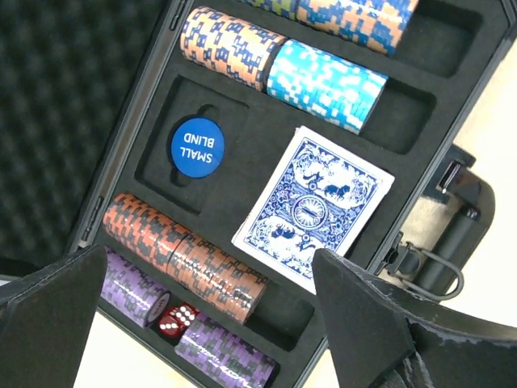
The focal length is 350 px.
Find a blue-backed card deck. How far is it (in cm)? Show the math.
Location: (327, 187)
Edges: (277, 271), (347, 151)
Span in the image = √((347 - 277)² + (271 - 151)²) = 139 px
Real span ≈ 9.1 cm
Distance = focal length × real span / span in the image = 350 × 9.1 / 139 = 22.9 cm
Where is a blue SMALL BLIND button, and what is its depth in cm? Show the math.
Location: (199, 137)
Edges: (197, 117), (197, 177)
Span in the image = 177 - 117 = 60 px
Real span ≈ 4.8 cm
Distance = focal length × real span / span in the image = 350 × 4.8 / 60 = 28.0 cm
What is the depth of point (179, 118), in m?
0.283
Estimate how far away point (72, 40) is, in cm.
26.1
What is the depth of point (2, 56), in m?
0.245
